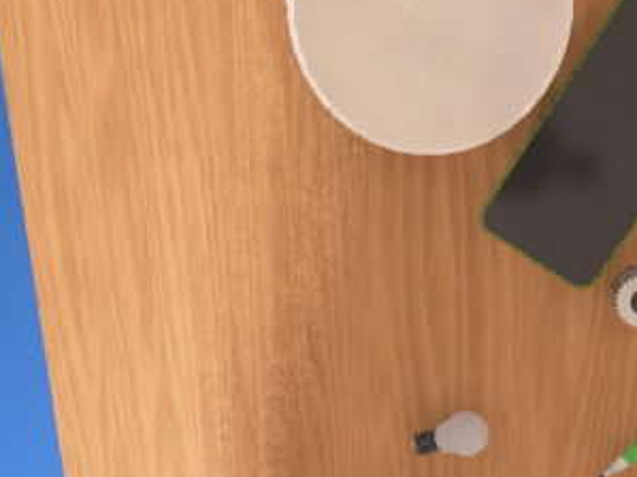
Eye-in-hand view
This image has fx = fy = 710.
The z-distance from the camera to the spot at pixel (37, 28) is forty-one centimetres.
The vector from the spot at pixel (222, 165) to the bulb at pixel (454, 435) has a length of nineteen centimetres.
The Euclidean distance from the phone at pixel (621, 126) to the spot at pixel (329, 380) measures twenty-one centimetres.
